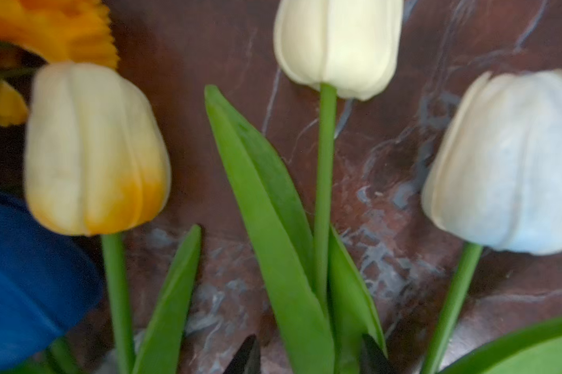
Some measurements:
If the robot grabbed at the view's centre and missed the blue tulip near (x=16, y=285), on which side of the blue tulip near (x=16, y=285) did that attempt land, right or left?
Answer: right
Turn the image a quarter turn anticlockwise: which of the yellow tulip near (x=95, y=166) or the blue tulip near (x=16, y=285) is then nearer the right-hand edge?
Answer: the blue tulip
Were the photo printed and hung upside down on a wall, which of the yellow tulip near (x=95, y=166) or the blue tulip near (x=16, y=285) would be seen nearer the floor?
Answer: the yellow tulip
